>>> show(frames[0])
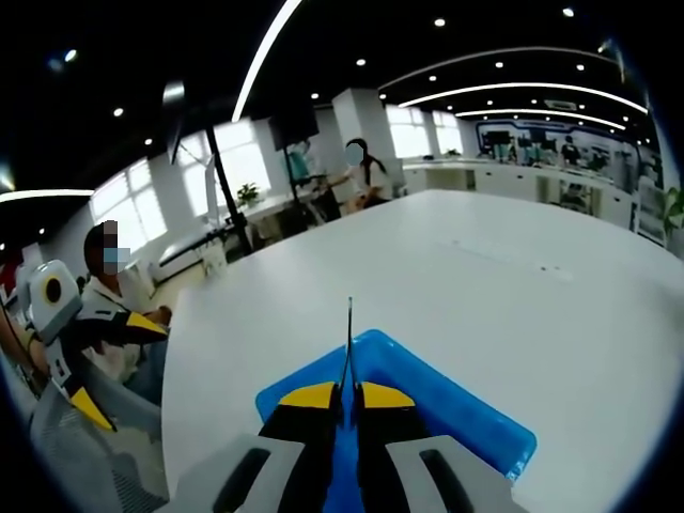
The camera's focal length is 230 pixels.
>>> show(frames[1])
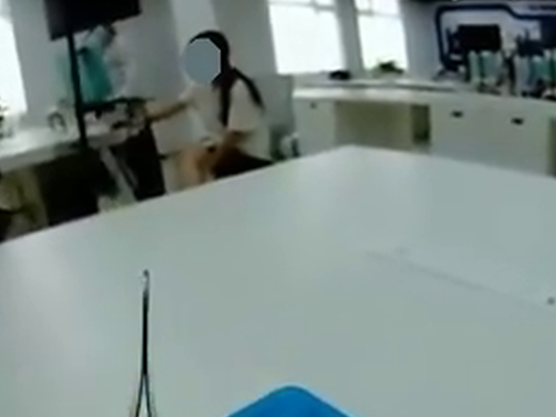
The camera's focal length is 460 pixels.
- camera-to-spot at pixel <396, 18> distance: 625 centimeters.
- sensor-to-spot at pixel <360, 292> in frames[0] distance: 35 centimeters.
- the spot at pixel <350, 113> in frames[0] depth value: 324 centimeters.
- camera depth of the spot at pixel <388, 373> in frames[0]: 19 centimeters.
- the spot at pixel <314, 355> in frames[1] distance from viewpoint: 36 centimeters.
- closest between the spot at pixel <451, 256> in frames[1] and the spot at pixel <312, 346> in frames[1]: The spot at pixel <312, 346> in frames[1].
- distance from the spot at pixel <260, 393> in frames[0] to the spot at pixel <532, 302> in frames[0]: 34 centimeters.
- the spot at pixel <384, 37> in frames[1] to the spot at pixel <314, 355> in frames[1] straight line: 651 centimeters.
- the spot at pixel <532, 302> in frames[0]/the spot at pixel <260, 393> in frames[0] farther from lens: The spot at pixel <532, 302> in frames[0].
